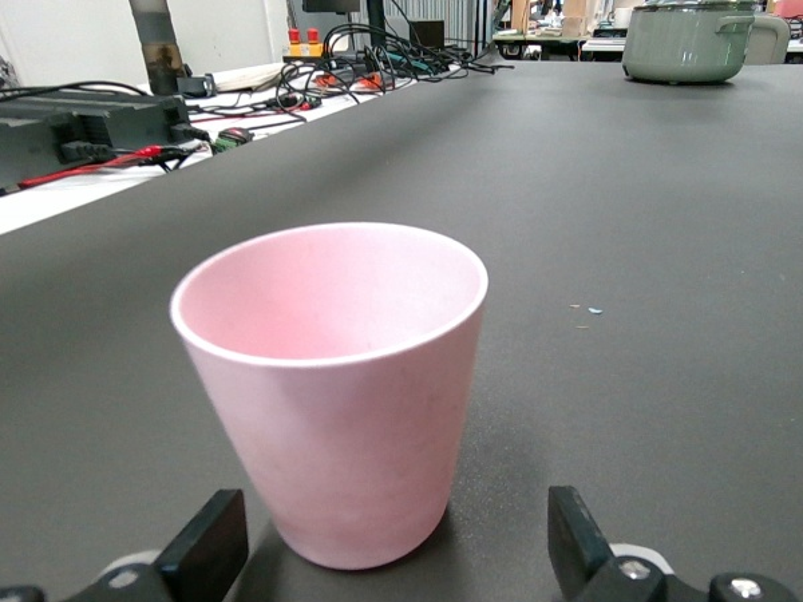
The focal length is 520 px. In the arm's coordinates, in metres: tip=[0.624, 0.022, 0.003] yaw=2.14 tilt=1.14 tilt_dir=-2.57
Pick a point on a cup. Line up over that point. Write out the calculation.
Cup: pixel (328, 335)
Spot straight below the gripper: (400, 522)
Error right in the picture ≈ -0.021 m
Error up in the picture ≈ 0.034 m
Picture right, in the arm's axes = (cos(yaw), sin(yaw)) = (cos(2.14), sin(2.14)) = (-0.539, 0.842)
Picture up, in the arm's axes = (-sin(yaw), cos(yaw)) = (-0.842, -0.539)
Move = error right · picture right + error up · picture up = -0.021 · (-0.539, 0.842) + 0.034 · (-0.842, -0.539) = (-0.017, -0.036) m
New position = tip + move = (0.624, 0.022) + (-0.017, -0.036) = (0.607, -0.014) m
Distance to move = √((-0.017)² + (-0.036)²) = 0.040 m
Lined up before the move (within 0.02 m)? 0.040 ≥ 0.02, so no
